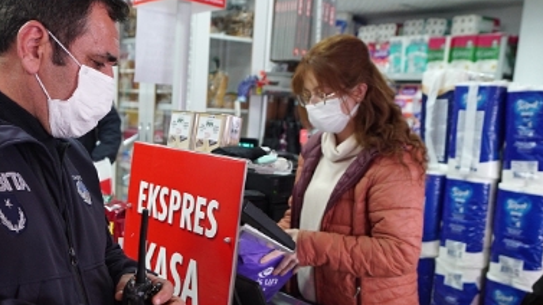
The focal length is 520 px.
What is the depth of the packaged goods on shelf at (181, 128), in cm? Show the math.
Edges: (181, 110), (181, 149)
Physical size ≈ 14.6 cm
Apparent size = 149 - 110 = 39 px
Distance = focal length · physical size / apparent size = 520 · 14.6 / 39 = 194.7 cm
